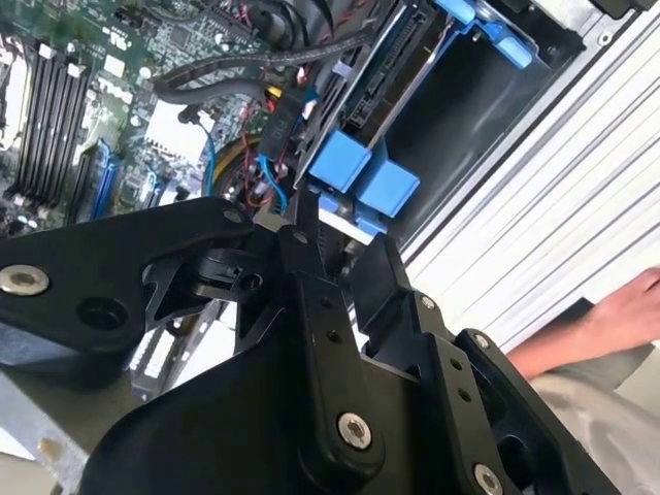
Work out how far the disk seen at (376, 84) is from the camera's viewpoint.
Options: 0.123 m | 0.054 m | 0.082 m | 0.187 m
=> 0.187 m
Work out how far point (103, 151) is from the camera's viewpoint.
Options: 0.345 m | 0.676 m | 1.327 m | 0.176 m
=> 0.345 m
Work out how far point (318, 462) is from the camera's viewpoint.
Options: 0.091 m | 0.060 m
=> 0.060 m
Work out how far point (34, 98) is from the camera's viewpoint.
Options: 0.553 m | 0.321 m | 0.952 m | 1.640 m
=> 0.321 m
Work out how far point (332, 323) is from the camera's viewpoint.
Options: 0.086 m | 0.049 m
=> 0.086 m
Work out how far point (420, 438) is from the camera's viewpoint.
Options: 0.139 m | 0.079 m
=> 0.079 m
Is the camera more than 0.2 m away from point (640, 76)?
Options: Yes | No
=> Yes
